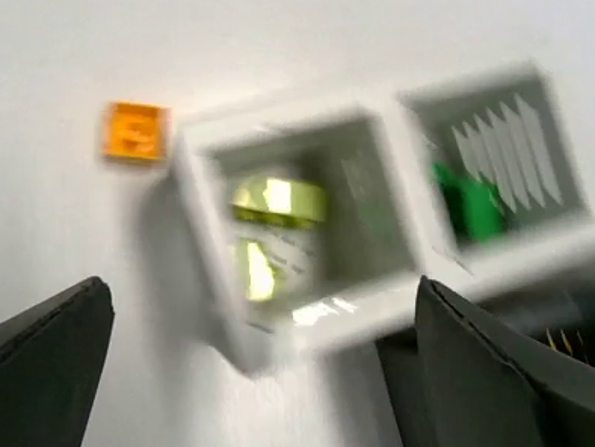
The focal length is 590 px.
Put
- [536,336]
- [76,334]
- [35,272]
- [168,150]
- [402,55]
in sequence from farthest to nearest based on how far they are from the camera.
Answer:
[402,55]
[168,150]
[35,272]
[536,336]
[76,334]

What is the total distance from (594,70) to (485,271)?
27.2 cm

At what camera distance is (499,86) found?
28.5 cm

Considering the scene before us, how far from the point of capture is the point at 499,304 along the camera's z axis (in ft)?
0.914

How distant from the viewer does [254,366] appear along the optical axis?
0.234 metres

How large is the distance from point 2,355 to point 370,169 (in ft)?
0.696

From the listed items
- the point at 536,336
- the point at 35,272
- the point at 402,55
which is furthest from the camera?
the point at 402,55

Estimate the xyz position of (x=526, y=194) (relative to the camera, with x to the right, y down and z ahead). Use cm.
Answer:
(12.6, -1.6, 32.7)

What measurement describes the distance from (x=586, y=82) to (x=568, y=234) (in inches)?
8.19

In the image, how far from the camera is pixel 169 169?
1.181 feet

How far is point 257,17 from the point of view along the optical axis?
0.385 metres

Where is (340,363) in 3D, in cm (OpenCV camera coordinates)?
(2.7, 8.9, 37.8)

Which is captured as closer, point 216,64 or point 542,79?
point 542,79

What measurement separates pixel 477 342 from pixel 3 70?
12.97 inches

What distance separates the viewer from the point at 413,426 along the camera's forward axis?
0.342m

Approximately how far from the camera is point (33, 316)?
11.4 cm

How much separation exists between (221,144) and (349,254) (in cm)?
13.2

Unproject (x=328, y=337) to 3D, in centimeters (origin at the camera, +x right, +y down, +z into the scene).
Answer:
(1.3, 4.7, 24.3)

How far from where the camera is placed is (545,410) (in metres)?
0.079

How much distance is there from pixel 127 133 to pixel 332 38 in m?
0.152

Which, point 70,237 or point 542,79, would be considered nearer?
point 542,79

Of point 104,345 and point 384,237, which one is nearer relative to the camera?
point 104,345

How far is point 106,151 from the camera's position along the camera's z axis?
34.5 centimetres
